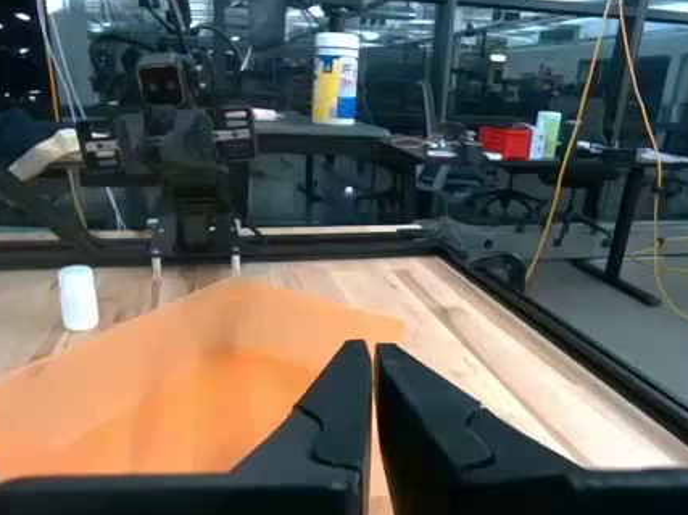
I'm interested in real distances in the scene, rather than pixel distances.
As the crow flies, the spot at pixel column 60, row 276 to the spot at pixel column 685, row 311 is 3.16 metres.
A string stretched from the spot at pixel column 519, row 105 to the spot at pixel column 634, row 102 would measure 0.70 metres.
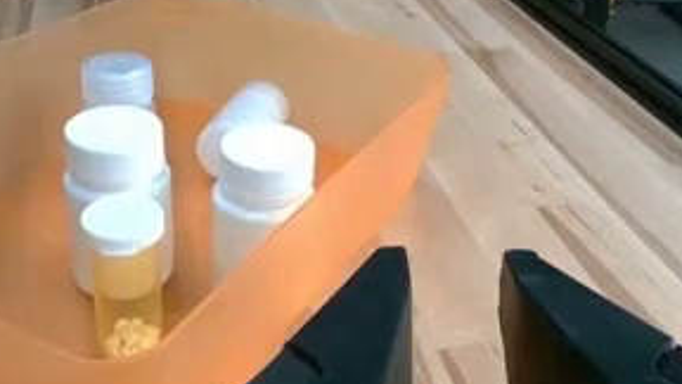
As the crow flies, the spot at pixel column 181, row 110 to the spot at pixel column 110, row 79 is 0.10 metres.
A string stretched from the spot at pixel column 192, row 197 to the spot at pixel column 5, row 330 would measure 0.17 metres.
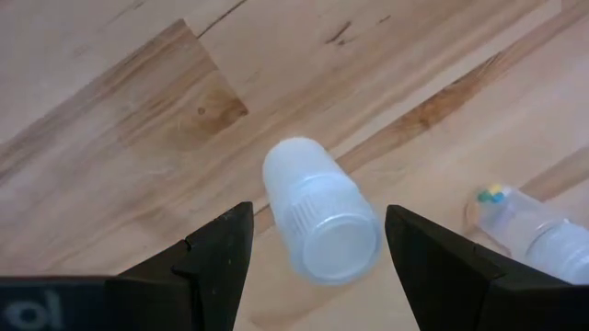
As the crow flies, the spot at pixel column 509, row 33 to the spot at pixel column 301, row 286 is 0.18 metres.
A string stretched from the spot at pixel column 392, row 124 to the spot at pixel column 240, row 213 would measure 0.10 metres.
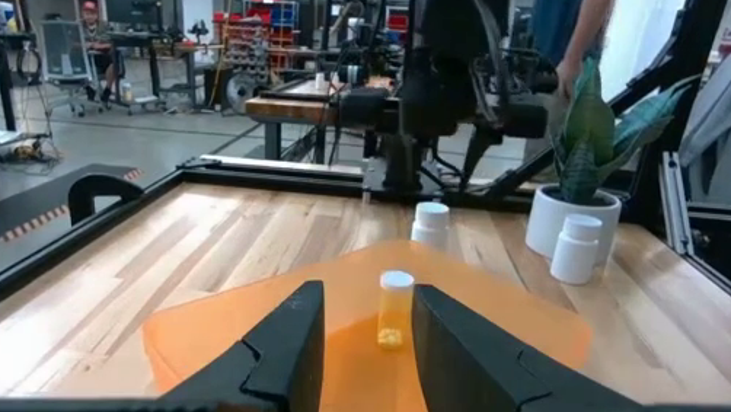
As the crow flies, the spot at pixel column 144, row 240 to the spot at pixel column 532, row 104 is 0.46 metres.
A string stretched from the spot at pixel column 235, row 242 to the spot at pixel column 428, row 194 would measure 0.32 metres.
